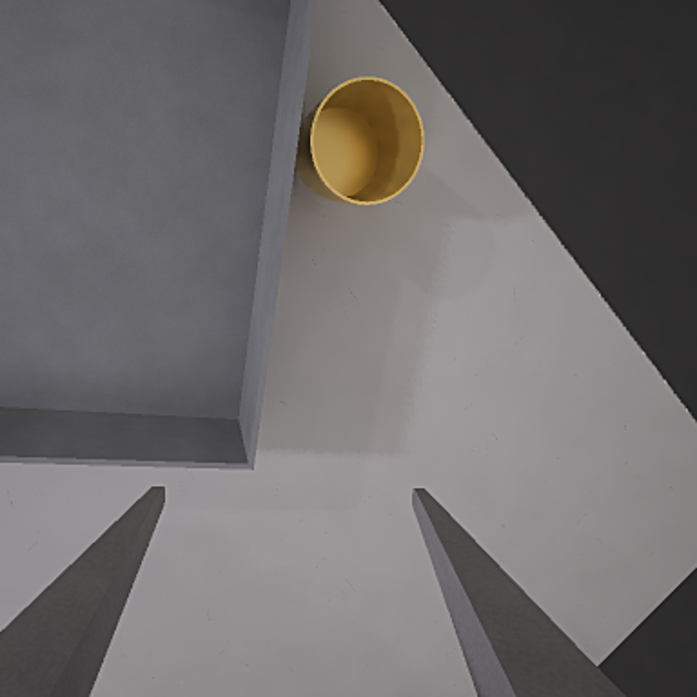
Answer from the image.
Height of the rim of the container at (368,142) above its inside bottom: 5.7cm
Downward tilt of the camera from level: 67°
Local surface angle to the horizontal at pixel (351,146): 0°
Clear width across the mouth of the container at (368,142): 5.7cm
